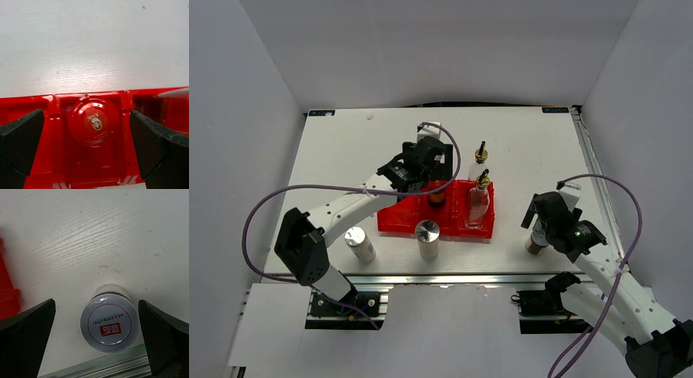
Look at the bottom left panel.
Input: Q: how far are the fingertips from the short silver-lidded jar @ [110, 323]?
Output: 0.027 m
